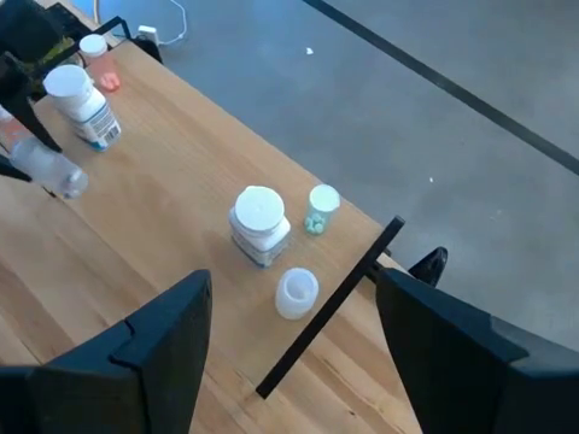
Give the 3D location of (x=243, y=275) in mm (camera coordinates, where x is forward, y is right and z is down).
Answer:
(373, -45, 56)

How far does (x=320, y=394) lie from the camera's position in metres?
0.474

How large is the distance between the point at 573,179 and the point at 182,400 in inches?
79.69

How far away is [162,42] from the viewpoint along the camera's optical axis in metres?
1.841

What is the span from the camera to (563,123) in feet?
5.957

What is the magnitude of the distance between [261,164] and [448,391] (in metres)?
0.370

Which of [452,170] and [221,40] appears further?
[221,40]

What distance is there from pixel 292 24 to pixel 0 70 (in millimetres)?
1915

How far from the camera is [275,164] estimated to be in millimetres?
430

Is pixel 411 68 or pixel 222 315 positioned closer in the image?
pixel 222 315

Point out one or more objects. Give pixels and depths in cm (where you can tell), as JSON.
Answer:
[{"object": "small green vial", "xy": [322, 209], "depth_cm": 34.1}, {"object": "small clear bottle", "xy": [294, 293]}, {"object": "white labelled bottle", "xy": [85, 101], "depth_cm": 35.7}, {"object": "white jar", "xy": [258, 226], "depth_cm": 30.4}]

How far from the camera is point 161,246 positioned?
37.8cm

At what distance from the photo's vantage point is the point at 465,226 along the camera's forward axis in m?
1.558

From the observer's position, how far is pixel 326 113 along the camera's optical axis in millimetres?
1738

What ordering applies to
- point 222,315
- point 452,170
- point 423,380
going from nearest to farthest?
point 423,380
point 222,315
point 452,170

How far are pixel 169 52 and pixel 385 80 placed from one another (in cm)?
102.7

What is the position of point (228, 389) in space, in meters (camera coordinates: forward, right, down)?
(0.466, -0.074, 0.209)

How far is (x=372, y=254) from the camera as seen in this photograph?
0.374m
